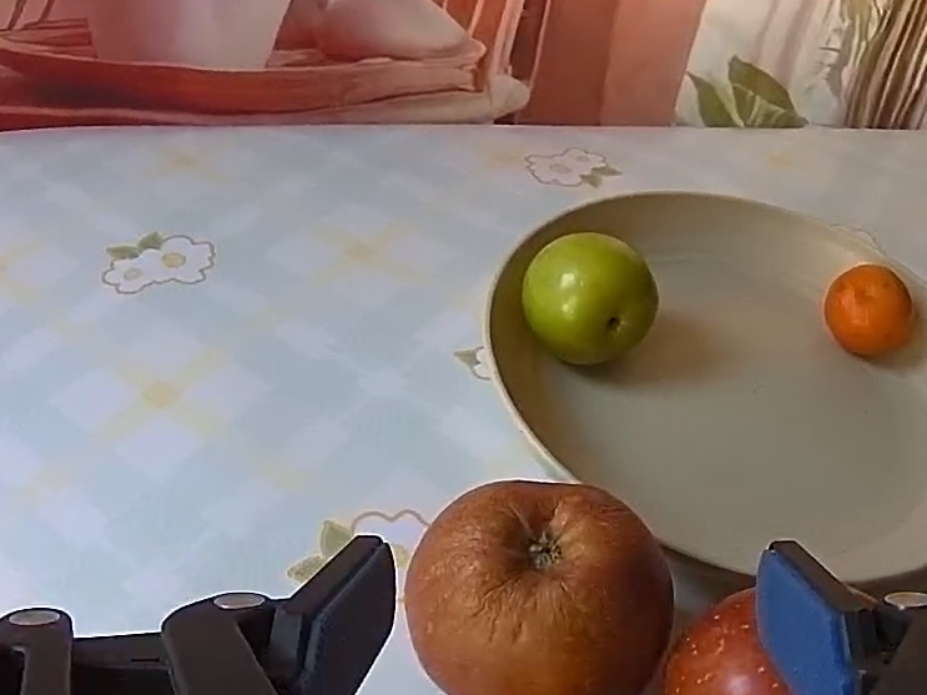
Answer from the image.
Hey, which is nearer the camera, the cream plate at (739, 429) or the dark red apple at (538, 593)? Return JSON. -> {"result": "dark red apple"}
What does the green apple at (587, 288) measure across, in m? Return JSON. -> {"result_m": 0.04}
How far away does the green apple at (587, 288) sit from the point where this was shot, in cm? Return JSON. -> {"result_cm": 31}
